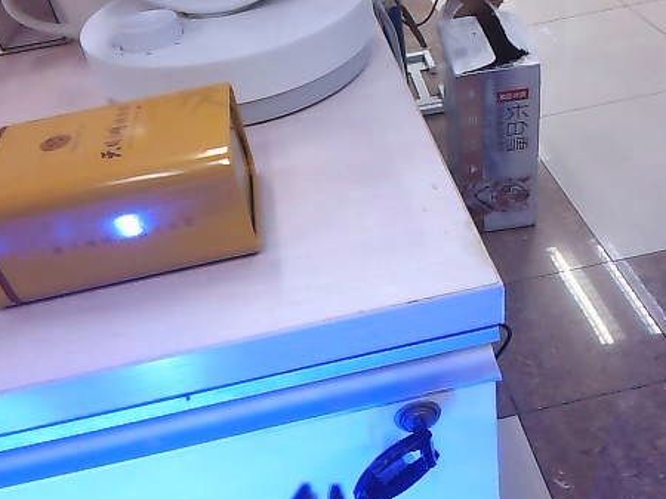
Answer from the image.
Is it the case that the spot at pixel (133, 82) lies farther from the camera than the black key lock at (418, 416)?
Yes.
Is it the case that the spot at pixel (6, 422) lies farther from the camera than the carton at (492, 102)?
No.
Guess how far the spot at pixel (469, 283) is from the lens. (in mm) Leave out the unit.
297
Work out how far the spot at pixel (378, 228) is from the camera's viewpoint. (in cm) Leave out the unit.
33.7
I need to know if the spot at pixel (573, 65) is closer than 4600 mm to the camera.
Yes.
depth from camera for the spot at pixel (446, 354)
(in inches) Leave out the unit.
12.6
